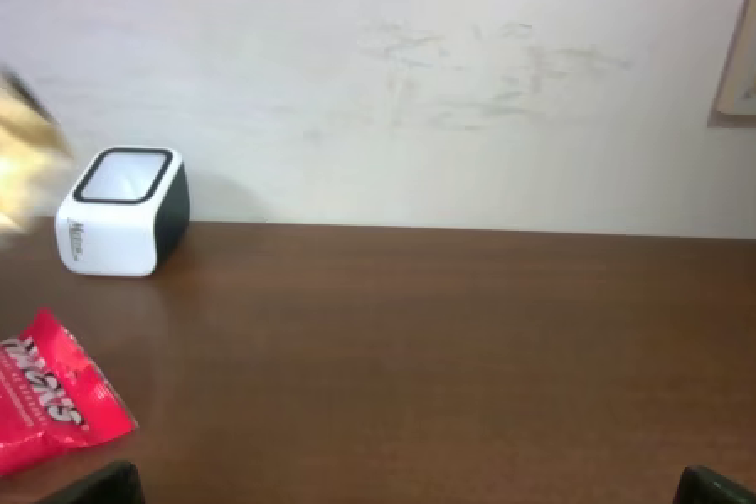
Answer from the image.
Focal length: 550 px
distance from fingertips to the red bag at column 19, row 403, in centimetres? 31.2
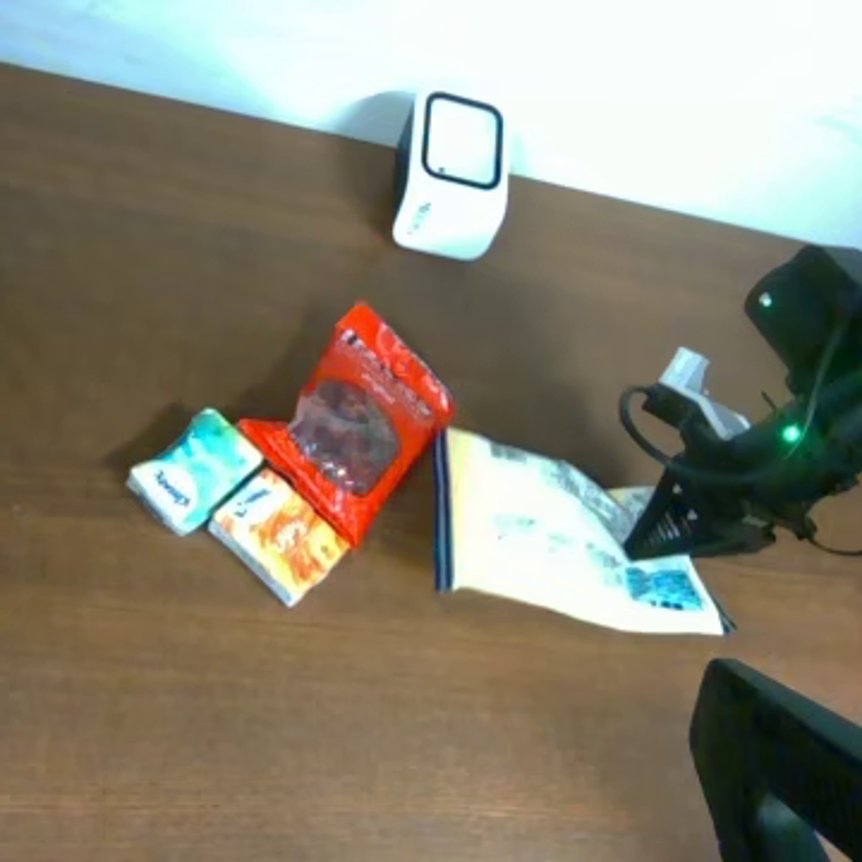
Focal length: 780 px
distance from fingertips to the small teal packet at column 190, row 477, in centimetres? 39.9
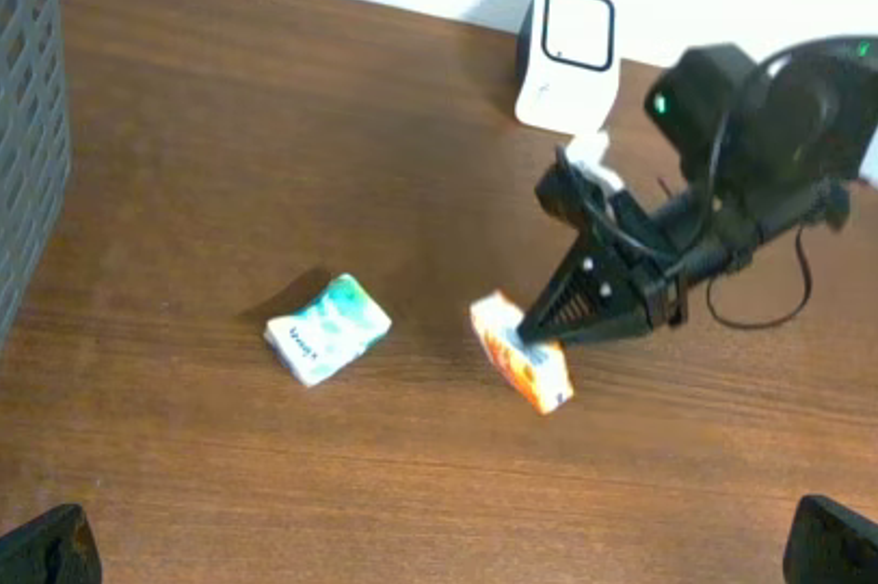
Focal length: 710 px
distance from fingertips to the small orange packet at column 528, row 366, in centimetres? 37.4
